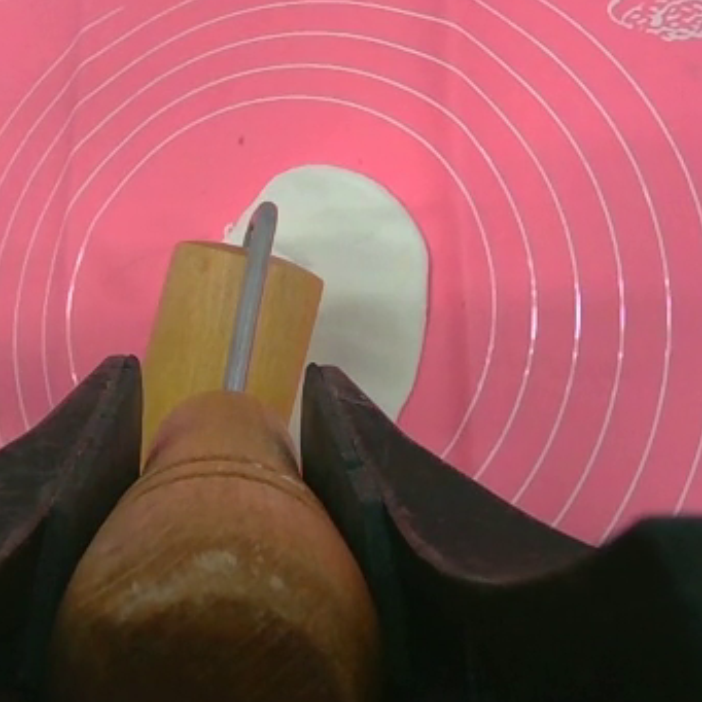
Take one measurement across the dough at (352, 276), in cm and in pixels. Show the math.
Physical size ≈ 7.7 cm
Edge pixels: (281, 175), (416, 367)
Size in the image = √((416 − 281)² + (367 − 175)²) = 235 px
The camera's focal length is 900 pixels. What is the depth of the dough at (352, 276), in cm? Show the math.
Depth = focal length × physical size ÷ size in the image = 900 × 7.7 ÷ 235 = 29.5 cm
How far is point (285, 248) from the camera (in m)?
0.294
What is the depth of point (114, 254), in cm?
31.7
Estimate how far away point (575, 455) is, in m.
0.251
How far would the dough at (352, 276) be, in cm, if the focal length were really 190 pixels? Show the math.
Depth = focal length × physical size ÷ size in the image = 190 × 7.7 ÷ 235 = 6.2 cm
